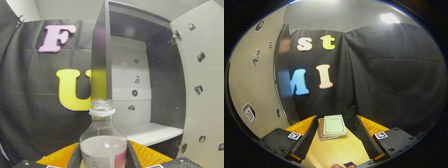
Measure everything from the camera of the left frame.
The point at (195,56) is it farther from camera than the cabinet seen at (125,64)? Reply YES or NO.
NO
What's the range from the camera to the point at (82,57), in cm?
about 81.8 cm
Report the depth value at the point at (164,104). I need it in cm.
about 56.9 cm
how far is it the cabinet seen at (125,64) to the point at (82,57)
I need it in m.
about 0.355 m
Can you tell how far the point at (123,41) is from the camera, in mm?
about 720 mm
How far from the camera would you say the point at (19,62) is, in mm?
about 633 mm
